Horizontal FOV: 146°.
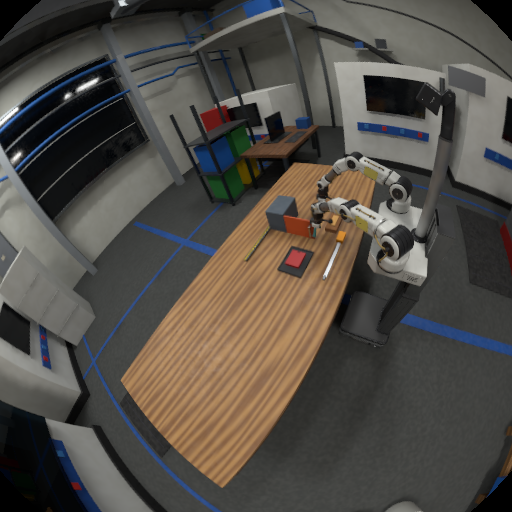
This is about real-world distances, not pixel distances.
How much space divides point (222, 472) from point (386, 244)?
127.5 cm

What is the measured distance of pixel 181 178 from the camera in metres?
5.008

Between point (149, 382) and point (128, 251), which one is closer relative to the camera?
point (149, 382)

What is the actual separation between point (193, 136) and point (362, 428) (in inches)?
293.89

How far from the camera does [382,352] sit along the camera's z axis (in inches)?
56.29

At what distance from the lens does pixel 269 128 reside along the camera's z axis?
3045 millimetres

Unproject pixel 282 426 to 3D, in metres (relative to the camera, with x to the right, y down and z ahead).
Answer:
(0.225, 1.450, 1.271)

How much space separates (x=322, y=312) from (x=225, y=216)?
2.714 meters

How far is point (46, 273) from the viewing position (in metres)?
2.017

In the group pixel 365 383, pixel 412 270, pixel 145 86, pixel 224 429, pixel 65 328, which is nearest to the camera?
pixel 412 270

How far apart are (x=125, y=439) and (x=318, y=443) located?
216.5 cm

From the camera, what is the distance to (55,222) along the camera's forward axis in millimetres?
2950

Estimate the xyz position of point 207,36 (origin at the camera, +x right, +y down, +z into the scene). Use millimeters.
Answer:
(-1316, -5955, 2979)

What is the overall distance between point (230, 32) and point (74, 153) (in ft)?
14.848

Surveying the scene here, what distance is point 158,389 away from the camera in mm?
951

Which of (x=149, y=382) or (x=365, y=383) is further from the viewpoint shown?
(x=365, y=383)

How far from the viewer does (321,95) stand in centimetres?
479.1

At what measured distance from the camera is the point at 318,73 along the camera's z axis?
13.765 ft

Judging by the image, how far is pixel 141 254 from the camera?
3.457 m

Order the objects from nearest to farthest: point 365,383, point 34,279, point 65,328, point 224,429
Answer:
point 224,429 → point 365,383 → point 34,279 → point 65,328

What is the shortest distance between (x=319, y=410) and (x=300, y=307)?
3.490 feet

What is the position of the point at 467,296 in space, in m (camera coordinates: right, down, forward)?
(2.390, 0.458, 1.334)

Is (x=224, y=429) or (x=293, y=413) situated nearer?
(x=224, y=429)
